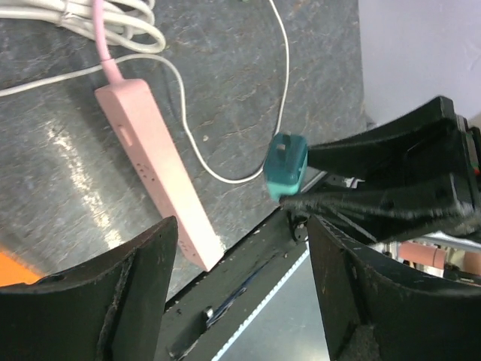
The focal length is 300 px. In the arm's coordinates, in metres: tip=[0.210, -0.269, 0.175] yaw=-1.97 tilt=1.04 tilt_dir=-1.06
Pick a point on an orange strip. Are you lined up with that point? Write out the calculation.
Orange strip: pixel (13, 272)
Spot straight below the gripper: (107, 186)
Gap right in the image ≈ -0.077 m
Gap up in the image ≈ -0.047 m
Image right, in the arm's axes = (cos(yaw), sin(yaw)) = (cos(-1.97), sin(-1.97)) = (-0.389, -0.921)
Image up, in the arm's axes = (-sin(yaw), cos(yaw)) = (0.921, -0.389)
Move = gap right × image right + gap up × image up = -0.077 × (-0.389, -0.921) + (-0.047) × (0.921, -0.389) = (-0.013, 0.089) m
New position = tip + move = (0.210, -0.269) + (-0.013, 0.089) = (0.197, -0.180) m
Distance to move = √((-0.013)² + 0.089²) = 0.090 m
Lined up (within 0.02 m)? 0.090 ≥ 0.02, so no
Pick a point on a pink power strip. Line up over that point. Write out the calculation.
Pink power strip: pixel (128, 101)
Spot straight below the gripper: (107, 186)
Gap right in the image ≈ -0.005 m, after correcting for the viewing angle (in raw pixels, the point is right of the landing spot)
Gap up in the image ≈ 0.068 m
Image right, in the arm's axes = (cos(yaw), sin(yaw)) = (cos(-1.97), sin(-1.97)) = (-0.389, -0.921)
Image up, in the arm's axes = (-sin(yaw), cos(yaw)) = (0.921, -0.389)
Move = gap right × image right + gap up × image up = -0.005 × (-0.389, -0.921) + 0.068 × (0.921, -0.389) = (0.065, -0.022) m
New position = tip + move = (0.210, -0.269) + (0.065, -0.022) = (0.275, -0.291) m
Distance to move = √(0.065² + (-0.022)²) = 0.069 m
Lined up already (within 0.02 m)? 0.069 ≥ 0.02, so no
